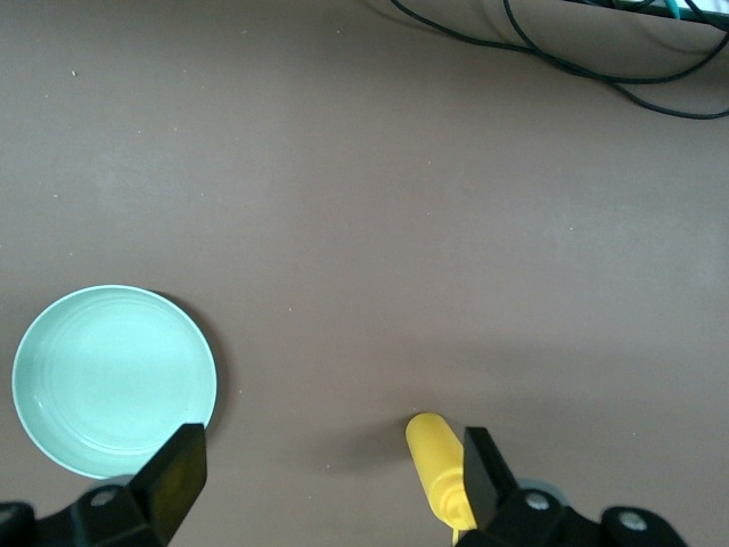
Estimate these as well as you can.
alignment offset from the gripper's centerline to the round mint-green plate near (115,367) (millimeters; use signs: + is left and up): [249, -70]
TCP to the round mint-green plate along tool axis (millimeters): 288
